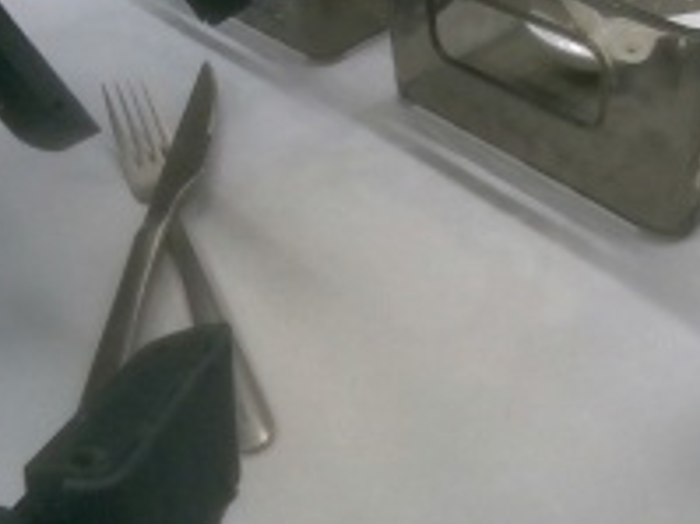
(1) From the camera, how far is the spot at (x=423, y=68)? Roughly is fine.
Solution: 32cm
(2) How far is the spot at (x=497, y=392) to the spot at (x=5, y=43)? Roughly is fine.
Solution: 16cm
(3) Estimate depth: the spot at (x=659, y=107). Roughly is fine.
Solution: 23cm
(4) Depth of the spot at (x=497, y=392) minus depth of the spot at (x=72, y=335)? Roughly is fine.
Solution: -4cm
